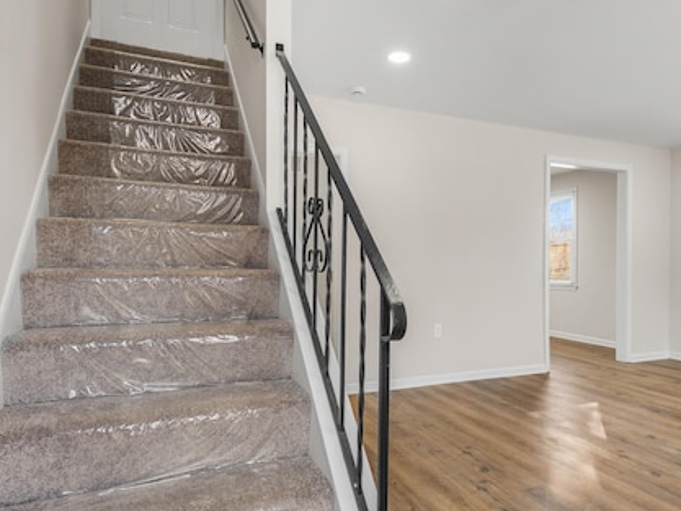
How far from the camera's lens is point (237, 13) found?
9.95 feet

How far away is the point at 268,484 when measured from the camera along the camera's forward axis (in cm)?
139

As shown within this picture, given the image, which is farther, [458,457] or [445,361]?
[445,361]

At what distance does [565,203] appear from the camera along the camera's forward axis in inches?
251

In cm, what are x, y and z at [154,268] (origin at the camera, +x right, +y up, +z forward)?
(-78, -6, 206)

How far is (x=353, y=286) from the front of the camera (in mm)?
3818

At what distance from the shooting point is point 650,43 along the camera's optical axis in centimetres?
266

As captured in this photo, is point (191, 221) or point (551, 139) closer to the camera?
point (191, 221)

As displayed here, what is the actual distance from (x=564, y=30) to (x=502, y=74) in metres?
0.65

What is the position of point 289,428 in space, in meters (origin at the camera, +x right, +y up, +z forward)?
(-0.16, -0.56, 1.54)

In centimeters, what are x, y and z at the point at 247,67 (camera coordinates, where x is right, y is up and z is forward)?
(-54, 111, 283)

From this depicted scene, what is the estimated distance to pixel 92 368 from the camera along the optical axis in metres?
1.58

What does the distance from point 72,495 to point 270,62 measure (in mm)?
1876

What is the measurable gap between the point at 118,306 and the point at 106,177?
2.94 feet

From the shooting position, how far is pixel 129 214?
229cm

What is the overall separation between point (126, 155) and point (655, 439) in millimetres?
3396

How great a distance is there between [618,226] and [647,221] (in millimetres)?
355

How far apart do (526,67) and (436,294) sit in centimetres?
191

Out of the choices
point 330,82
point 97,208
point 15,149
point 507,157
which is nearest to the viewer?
point 15,149

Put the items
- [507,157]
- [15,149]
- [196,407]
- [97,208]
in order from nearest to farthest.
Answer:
[196,407]
[15,149]
[97,208]
[507,157]

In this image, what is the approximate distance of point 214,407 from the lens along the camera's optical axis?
148 centimetres

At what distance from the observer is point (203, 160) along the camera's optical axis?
2.59 meters

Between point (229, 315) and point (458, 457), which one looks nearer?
point (229, 315)
